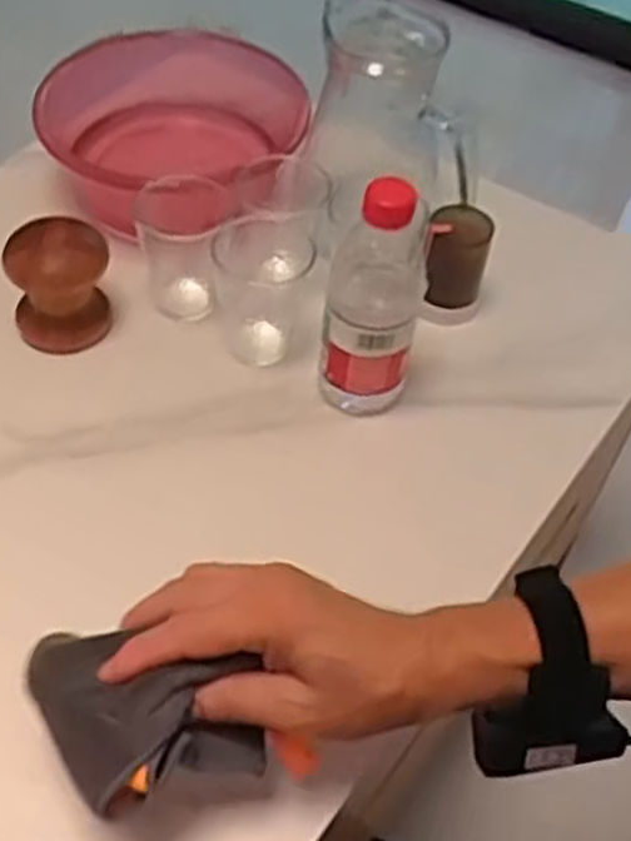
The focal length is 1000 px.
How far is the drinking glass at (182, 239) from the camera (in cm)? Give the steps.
Opposite edges: (194, 174), (168, 317)
Actual size ~ 10.9 cm
Size in the image = sqrt((194 - 168)**2 + (317 - 174)**2) = 145 px
Distance = focal length * actual size / size in the image = 1000 * 10.9 / 145 = 75.2 cm
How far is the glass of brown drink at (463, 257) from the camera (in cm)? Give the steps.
Opposite edges: (463, 202), (451, 325)
Actual size ~ 9.4 cm
Size in the image = sqrt((463 - 451)**2 + (325 - 202)**2) = 124 px
Distance = focal length * actual size / size in the image = 1000 * 9.4 / 124 = 75.8 cm
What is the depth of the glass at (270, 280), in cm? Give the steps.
Opposite edges: (263, 211), (263, 367)
Actual size ~ 11.6 cm
Size in the image = 367 - 211 = 156 px
Distance = focal length * actual size / size in the image = 1000 * 11.6 / 156 = 74.4 cm
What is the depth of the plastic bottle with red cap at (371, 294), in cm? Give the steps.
Opposite edges: (393, 175), (352, 414)
Actual size ~ 16.4 cm
Size in the image = sqrt((393 - 352)**2 + (414 - 175)**2) = 242 px
Distance = focal length * actual size / size in the image = 1000 * 16.4 / 242 = 67.8 cm
